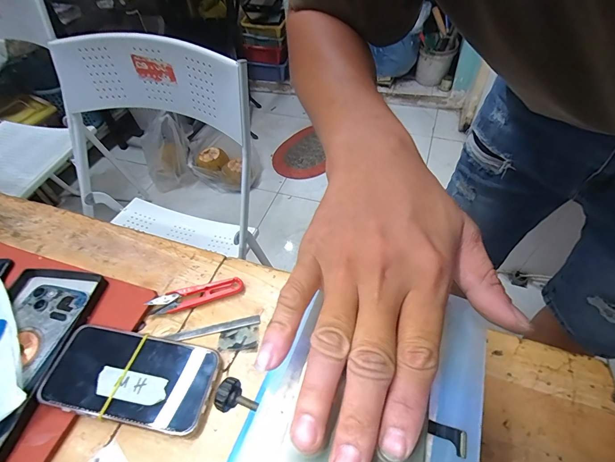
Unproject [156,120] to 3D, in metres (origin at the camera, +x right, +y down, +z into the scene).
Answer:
(-0.546, -0.400, 1.223)

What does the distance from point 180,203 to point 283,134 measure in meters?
0.651

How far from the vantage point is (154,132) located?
1.249m

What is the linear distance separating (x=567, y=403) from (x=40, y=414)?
45.3cm

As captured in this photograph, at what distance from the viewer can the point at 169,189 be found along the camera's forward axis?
1467 millimetres

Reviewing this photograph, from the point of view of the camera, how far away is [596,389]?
29.3 cm

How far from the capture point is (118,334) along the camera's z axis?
329 mm

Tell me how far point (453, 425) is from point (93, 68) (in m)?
0.768

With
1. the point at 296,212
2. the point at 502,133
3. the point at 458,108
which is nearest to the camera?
the point at 502,133

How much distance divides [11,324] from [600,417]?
1.756 ft

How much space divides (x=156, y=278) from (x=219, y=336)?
0.111m

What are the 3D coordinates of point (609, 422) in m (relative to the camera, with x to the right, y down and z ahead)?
(0.248, 0.157, 0.277)

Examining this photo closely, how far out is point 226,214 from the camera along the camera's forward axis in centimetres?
136.7

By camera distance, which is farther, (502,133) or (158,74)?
(158,74)

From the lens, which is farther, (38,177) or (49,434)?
(38,177)

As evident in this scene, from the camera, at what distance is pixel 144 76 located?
0.633m

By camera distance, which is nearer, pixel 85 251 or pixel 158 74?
pixel 85 251

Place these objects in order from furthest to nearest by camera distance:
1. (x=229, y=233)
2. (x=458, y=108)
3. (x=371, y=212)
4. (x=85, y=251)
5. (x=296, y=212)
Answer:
(x=458, y=108) > (x=296, y=212) > (x=229, y=233) > (x=85, y=251) > (x=371, y=212)

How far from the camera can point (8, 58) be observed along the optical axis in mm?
992

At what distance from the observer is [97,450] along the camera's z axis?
28.4 cm

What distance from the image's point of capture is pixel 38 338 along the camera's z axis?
329 millimetres

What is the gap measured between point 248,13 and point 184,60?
3.946ft

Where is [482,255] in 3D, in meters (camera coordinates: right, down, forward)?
(0.100, 0.014, 0.193)
